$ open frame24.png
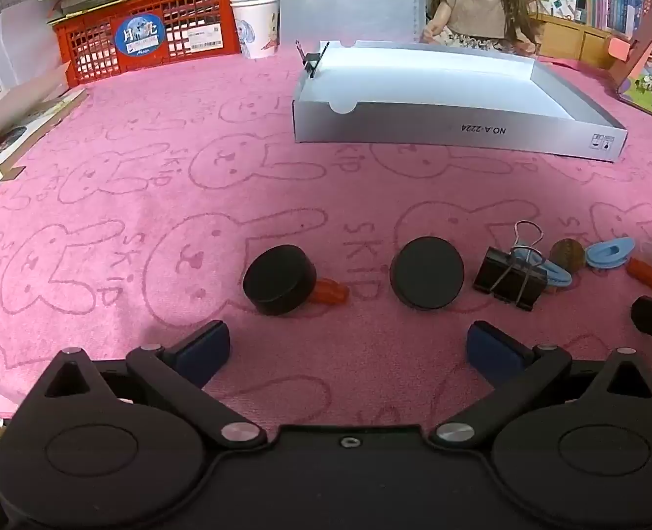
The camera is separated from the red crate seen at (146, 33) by 48.5 centimeters.
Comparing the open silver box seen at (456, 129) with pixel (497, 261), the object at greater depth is the open silver box seen at (456, 129).
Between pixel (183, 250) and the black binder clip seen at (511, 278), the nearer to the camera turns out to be the black binder clip seen at (511, 278).
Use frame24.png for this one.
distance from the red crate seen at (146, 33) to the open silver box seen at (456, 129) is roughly 55.8 centimeters
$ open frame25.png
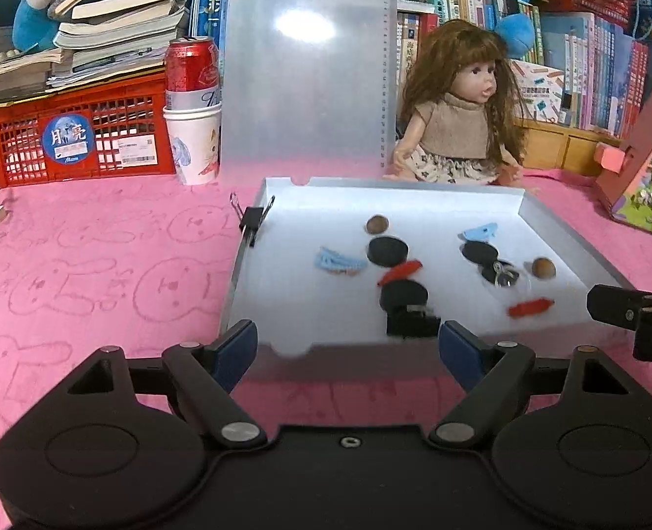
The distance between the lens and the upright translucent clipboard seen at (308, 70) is 41.1 centimeters.
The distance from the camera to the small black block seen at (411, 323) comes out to 22.1 centimeters.
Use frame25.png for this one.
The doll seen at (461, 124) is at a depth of 42.8 centimeters.
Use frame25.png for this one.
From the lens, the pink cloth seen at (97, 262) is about 28.4 centimeters away.
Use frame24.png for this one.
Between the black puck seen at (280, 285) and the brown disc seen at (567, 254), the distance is 14.9 centimeters.
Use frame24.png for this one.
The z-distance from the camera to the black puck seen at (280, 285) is 16.1 centimeters.
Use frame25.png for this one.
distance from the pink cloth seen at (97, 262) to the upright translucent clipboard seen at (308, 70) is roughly 32.8 centimeters
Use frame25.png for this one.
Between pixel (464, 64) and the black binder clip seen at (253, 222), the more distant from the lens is pixel (464, 64).
